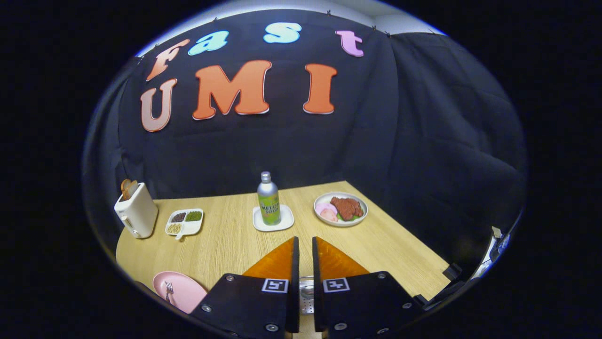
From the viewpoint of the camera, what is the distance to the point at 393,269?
0.277 m

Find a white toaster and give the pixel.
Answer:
(136, 210)

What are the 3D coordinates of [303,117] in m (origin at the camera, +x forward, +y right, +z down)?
(0.655, -0.007, -0.300)

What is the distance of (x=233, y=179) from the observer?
0.709 metres

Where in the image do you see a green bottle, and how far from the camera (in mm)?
(268, 198), 424 mm

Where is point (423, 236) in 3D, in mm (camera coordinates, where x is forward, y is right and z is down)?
(544, 591, 350)

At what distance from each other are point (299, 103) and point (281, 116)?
0.105 m

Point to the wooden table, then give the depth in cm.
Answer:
(225, 245), 37.4 cm

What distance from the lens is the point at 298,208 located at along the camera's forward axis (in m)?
0.584

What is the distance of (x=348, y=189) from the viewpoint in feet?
2.444

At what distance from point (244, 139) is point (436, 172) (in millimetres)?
883

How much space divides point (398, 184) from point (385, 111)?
1.466 feet

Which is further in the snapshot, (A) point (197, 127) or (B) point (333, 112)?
(B) point (333, 112)

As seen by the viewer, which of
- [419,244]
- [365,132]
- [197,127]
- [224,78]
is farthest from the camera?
[365,132]

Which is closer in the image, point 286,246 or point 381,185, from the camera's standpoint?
point 286,246

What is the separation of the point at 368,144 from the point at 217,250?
84.1 cm

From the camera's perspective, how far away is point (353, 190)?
0.735 meters

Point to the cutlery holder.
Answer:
(306,309)

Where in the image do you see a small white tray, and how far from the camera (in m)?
[286,219], 0.509 m

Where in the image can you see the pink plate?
(186, 292)

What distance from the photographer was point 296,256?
0.103 meters

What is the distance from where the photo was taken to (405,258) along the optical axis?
0.303 metres

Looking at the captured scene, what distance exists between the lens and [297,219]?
1.706ft
